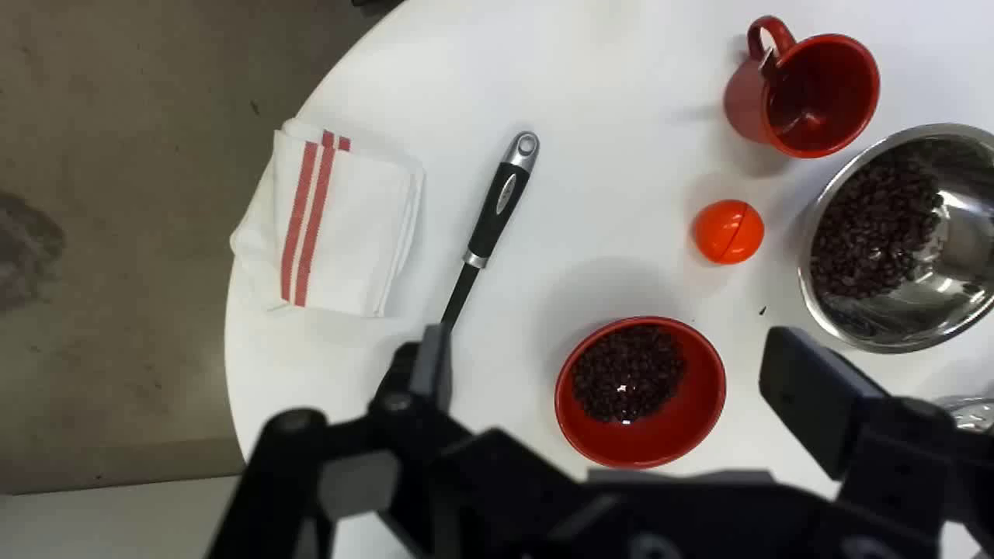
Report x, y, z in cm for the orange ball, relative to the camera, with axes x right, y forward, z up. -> [20.3, 49.9, 4.2]
